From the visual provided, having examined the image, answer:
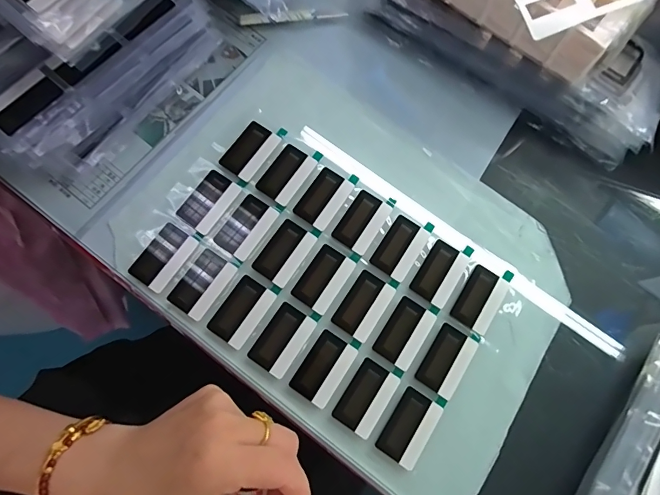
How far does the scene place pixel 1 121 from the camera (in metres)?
0.33

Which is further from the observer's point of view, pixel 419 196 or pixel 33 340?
pixel 33 340

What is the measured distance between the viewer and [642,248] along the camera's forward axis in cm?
38.6

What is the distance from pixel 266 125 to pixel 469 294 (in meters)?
0.24

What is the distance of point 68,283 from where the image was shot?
672 millimetres

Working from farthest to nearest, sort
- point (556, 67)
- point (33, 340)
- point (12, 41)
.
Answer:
point (33, 340), point (556, 67), point (12, 41)

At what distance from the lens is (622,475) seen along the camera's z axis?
307 mm

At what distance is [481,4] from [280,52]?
0.19 meters

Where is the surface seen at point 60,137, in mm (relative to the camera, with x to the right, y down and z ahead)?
(-222, -91, 343)

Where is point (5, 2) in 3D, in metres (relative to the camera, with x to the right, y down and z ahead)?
(-0.227, -0.171, 0.291)

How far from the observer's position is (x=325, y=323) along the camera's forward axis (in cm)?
34.8

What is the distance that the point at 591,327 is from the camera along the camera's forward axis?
366 mm

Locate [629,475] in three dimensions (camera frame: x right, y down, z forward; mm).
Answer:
(220, 167, 306)

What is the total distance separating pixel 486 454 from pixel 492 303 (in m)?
0.12

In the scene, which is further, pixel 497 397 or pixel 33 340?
pixel 33 340

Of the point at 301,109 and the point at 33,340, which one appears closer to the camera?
the point at 301,109

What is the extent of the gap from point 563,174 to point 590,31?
5.05 inches

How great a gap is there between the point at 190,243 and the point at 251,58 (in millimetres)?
201

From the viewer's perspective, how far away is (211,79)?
0.41 meters

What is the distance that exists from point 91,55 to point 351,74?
22.7 centimetres

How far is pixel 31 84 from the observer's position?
34.0cm

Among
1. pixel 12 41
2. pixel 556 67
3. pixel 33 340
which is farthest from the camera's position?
pixel 33 340

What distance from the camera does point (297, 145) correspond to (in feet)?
1.28
